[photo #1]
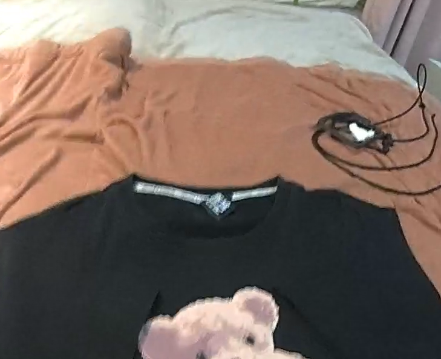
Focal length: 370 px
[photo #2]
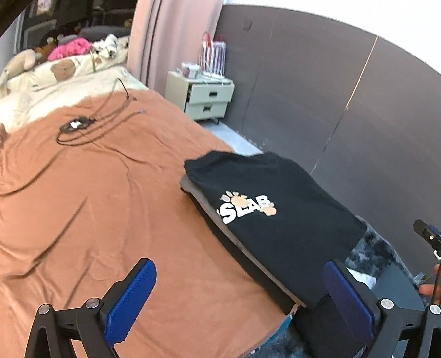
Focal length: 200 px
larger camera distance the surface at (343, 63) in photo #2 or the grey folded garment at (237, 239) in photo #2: the surface at (343, 63) in photo #2
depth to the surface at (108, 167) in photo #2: 0.469 m
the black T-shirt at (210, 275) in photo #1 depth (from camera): 0.365 m
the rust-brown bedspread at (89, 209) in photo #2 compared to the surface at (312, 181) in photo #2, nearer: the rust-brown bedspread at (89, 209) in photo #2
